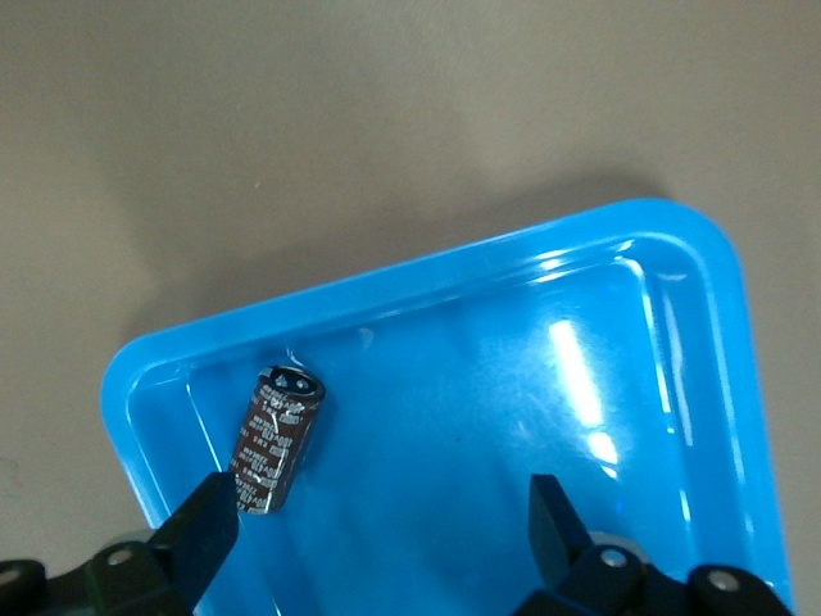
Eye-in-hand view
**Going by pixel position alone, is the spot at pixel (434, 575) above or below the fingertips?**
The spot at pixel (434, 575) appears below the fingertips in the picture.

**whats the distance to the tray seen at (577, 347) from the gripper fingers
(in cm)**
10.8 centimetres in a straight line.

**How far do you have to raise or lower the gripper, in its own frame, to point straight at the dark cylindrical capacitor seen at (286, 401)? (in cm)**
Shift 2.2 centimetres up.

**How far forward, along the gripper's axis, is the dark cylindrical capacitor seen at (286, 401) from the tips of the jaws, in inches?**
It's 1.7 inches.

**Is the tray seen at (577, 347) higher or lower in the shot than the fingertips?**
In the shot, the tray seen at (577, 347) appears higher than the fingertips.

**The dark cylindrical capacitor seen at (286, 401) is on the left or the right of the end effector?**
Easy: left.

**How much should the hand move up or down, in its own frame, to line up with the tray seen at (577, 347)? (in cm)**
Move 4.3 centimetres up.

